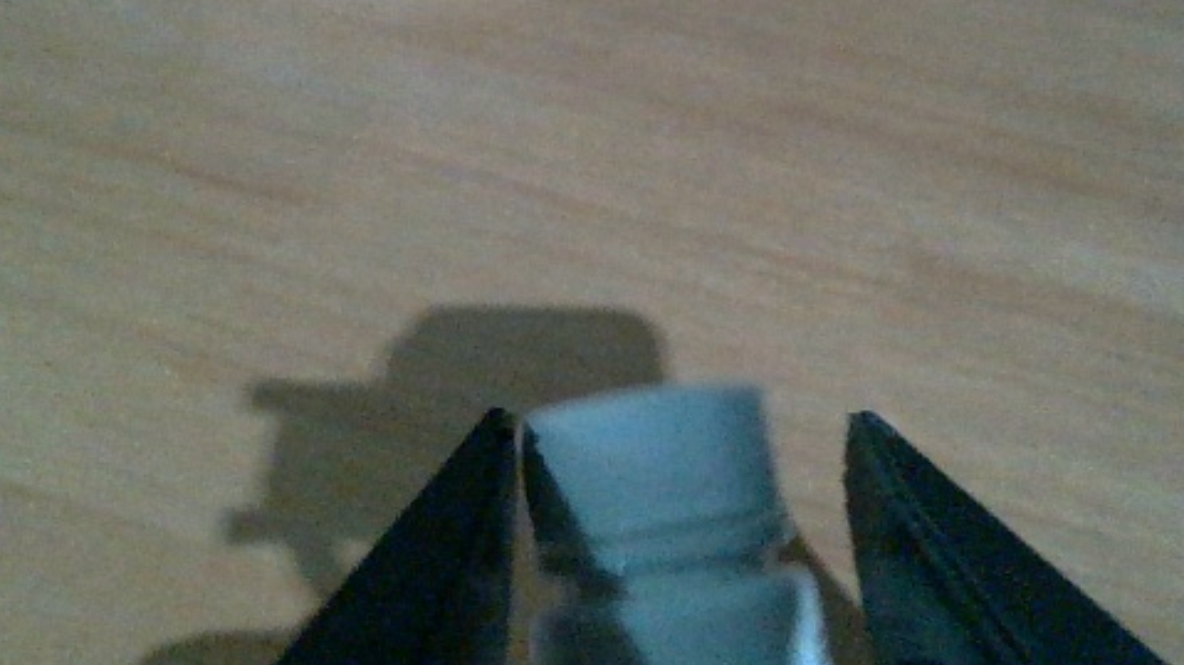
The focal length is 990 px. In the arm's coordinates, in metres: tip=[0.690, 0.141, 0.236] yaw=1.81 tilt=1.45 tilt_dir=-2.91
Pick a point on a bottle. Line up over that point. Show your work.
Bottle: pixel (661, 589)
Where the gripper would land: (676, 447)
Gap right in the image ~ -0.002 m
Gap up in the image ~ -0.017 m
Image right, in the arm's axes = (cos(yaw), sin(yaw)) = (cos(1.81), sin(1.81)) = (-0.237, 0.972)
Image up, in the arm's axes = (-sin(yaw), cos(yaw)) = (-0.972, -0.237)
Move = gap right * image right + gap up * image up = -0.002 * (-0.237, 0.972) + (-0.017) * (-0.972, -0.237) = (0.017, 0.002) m
Target = tip + move = (0.690, 0.141) + (0.017, 0.002) = (0.707, 0.143) m
Length of the move = sqrt(0.017**2 + 0.002**2) = 0.017 m
Already lined up (within 0.02 m)? 0.017 < 0.02, so yes
